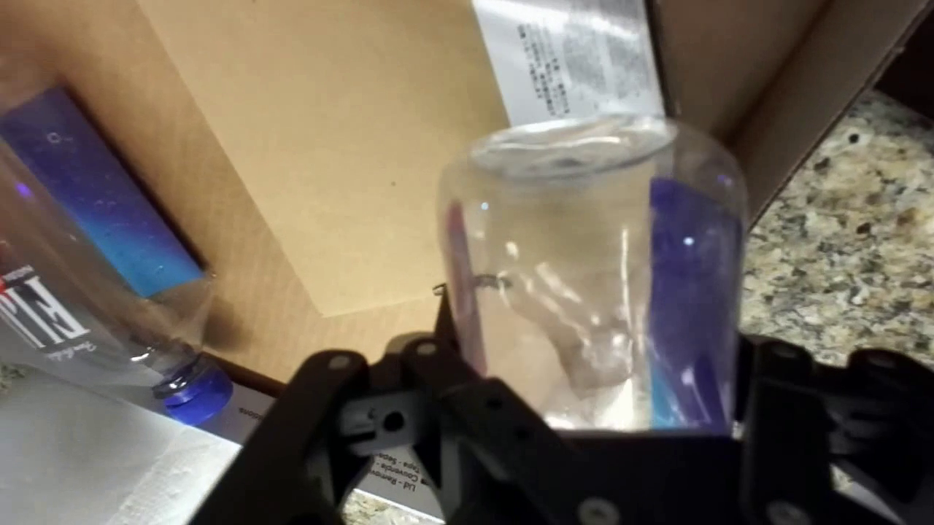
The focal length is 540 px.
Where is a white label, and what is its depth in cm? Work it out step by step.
Pixel: (576, 57)
Edge pixels: (491, 63), (653, 51)
Span in pixels = sqrt((653 - 491)**2 + (63 - 51)**2) = 162 px
Real span ~ 5.2 cm
Distance = focal length * real span / span in pixels = 540 * 5.2 / 162 = 17.3 cm
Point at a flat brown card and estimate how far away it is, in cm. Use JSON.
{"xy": [350, 146], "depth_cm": 20.0}
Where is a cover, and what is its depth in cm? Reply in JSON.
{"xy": [168, 131], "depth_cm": 23.8}
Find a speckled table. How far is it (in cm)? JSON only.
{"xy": [838, 255], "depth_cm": 23.0}
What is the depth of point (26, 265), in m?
0.206
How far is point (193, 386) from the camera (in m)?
0.266
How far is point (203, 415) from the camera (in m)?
0.276
